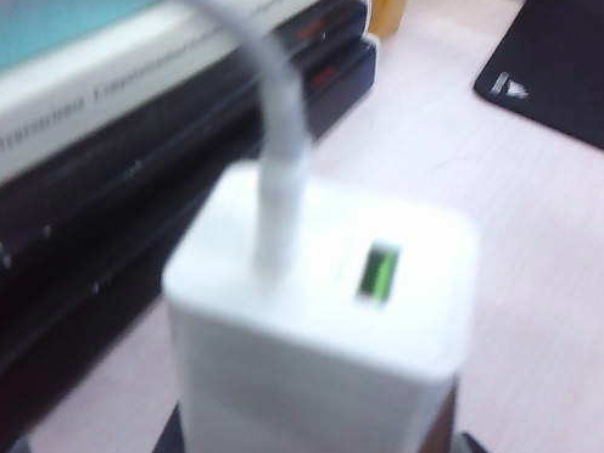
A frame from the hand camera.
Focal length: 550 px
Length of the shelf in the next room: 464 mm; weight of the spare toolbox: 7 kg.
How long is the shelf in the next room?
464 mm

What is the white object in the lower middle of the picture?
A white USB charger

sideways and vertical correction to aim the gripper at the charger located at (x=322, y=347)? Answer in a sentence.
The sideways and vertical offset from the gripper's axis to the charger located at (x=322, y=347) is 1.3 cm to the right and 2.9 cm up.

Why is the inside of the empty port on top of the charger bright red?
It isn't red; it's green.

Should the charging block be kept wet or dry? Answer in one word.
Dry

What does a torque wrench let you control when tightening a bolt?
The amount of torque applied

